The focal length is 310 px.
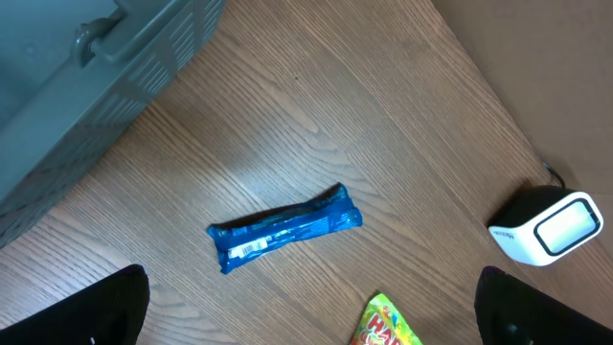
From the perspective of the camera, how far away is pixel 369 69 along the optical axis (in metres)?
0.434

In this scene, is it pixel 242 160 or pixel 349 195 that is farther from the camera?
pixel 349 195

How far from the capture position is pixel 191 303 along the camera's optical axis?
1.307 feet

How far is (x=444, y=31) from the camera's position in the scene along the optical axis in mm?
462

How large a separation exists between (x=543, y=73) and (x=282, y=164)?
0.376 meters

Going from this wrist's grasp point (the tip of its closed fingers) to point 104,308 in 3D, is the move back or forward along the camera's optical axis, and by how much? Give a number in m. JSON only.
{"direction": "back", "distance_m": 0.024}

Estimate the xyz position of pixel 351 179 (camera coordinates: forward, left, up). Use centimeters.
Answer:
(44.2, -6.0, -0.9)

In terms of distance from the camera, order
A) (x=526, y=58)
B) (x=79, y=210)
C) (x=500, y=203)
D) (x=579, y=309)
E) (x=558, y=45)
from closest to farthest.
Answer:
(x=79, y=210) → (x=558, y=45) → (x=526, y=58) → (x=500, y=203) → (x=579, y=309)

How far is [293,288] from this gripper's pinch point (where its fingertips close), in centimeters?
36.3

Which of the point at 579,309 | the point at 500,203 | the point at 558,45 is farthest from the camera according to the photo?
the point at 579,309

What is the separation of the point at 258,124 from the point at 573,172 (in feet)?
1.693

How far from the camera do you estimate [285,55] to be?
400 millimetres

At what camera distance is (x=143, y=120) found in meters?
0.362

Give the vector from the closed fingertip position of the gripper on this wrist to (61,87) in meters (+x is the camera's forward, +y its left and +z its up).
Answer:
(0.062, 0.125, 0.078)

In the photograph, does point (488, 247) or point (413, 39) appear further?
point (488, 247)

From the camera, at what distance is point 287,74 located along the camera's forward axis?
403 millimetres

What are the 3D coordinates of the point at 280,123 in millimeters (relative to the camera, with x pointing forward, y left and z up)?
(407, 37, 65)

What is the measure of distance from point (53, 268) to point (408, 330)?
487mm

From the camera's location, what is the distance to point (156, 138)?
1.208 feet

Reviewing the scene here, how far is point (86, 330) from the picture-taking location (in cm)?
6.6

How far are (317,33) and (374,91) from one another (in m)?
0.111

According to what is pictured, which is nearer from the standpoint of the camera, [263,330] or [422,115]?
[263,330]

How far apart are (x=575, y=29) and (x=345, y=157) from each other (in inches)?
11.96

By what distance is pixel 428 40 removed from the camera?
456 millimetres

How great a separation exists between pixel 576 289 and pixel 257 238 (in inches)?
25.07

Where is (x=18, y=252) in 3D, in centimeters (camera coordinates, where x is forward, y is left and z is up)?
(34.2, 32.2, -8.8)

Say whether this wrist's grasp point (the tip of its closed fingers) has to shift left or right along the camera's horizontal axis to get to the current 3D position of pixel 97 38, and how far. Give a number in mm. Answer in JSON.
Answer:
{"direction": "left", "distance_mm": 104}
